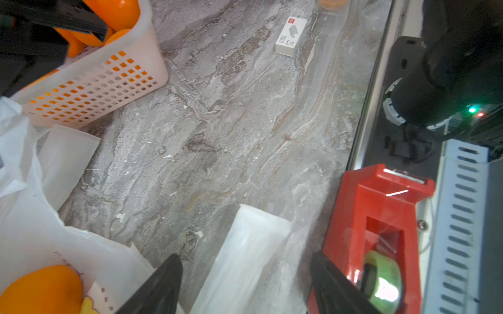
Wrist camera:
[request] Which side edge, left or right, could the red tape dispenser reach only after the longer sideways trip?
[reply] left
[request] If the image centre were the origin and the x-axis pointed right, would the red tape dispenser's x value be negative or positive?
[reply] positive
